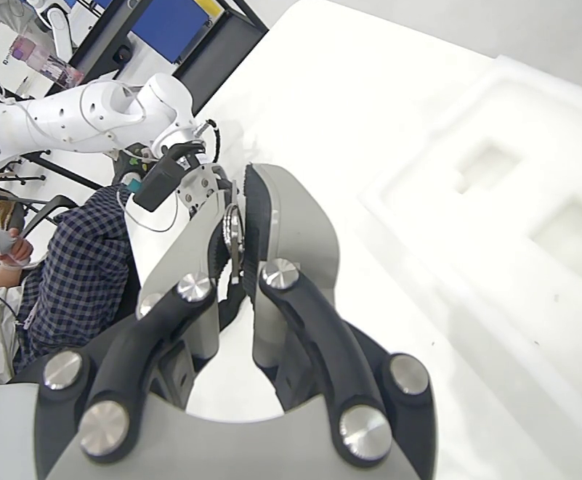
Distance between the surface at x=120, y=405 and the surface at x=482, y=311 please My estimate is 12.1 inches.
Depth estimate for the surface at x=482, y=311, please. 12.0 inches.
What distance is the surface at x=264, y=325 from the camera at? I'd estimate 3.6 inches.
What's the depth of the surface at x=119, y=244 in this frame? 29.4 inches from the camera.
